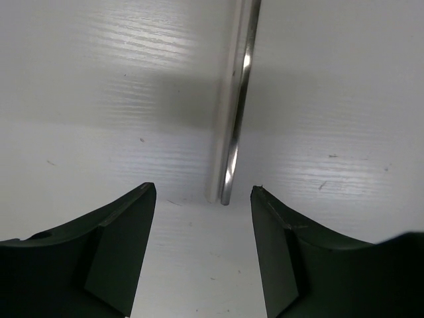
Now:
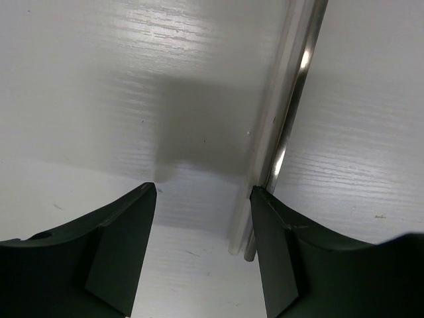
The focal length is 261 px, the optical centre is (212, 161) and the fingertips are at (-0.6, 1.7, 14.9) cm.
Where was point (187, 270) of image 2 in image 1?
[170, 221]
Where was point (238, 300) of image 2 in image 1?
[219, 251]
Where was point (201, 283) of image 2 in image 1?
[184, 235]
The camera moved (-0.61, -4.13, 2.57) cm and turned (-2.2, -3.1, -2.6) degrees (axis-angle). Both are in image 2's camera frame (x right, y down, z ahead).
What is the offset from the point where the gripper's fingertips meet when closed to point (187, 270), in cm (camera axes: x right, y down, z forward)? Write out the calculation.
Match in image 1: (170, 221)
Lens distortion: small
Without the rotation = (170, 221) rotated by (2.2, 3.1, 2.6) degrees = (182, 209)
Shift in y = 209 - 270 = -61 px
Pixels from centre = 209 - 161 = 48 px
Depth = (focal length * move down - pixels from centre * move ahead) / shift = (261 * (-4.13) - 48 * 2.57) / (-61) = (-1077.93 - 123.36) / (-61) = -1201.29 / (-61) = 19.7 cm
Right of the camera = (x - centre x) * depth / focal length = (187 - 212) * 19.7 / 261 = -1.9 cm
Down from the camera = (y - centre y) * depth / focal length = (270 - 161) * 19.7 / 261 = 8.2 cm
Offset = (right, down, depth) - fingertips = (-1.9, 8.2, 19.7) - (-0.6, 1.7, 14.9) = (-1.3, 6.5, 4.8) cm
Between the fingers? no
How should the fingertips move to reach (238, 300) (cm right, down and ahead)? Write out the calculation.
Match in image 1: (219, 251)
Lens distortion: small
Without the rotation = (219, 251) rotated by (2.2, 3.1, 2.6) degrees = (229, 241)
Shift in y = 241 - 300 = -59 px
Pixels from centre = 241 - 161 = 80 px
Depth = (focal length * move down - pixels from centre * move ahead) / shift = (261 * (-4.13) - 80 * 2.57) / (-59) = (-1077.93 - 205.6) / (-59) = -1283.53 / (-59) = 21.8 cm
Right of the camera: about 2.3 cm
Down from the camera: about 11.7 cm
Offset = (right, down, depth) - fingertips = (2.3, 11.7, 21.8) - (-0.6, 1.7, 14.9) = (2.9, 10.0, 6.9) cm
Between the fingers? no
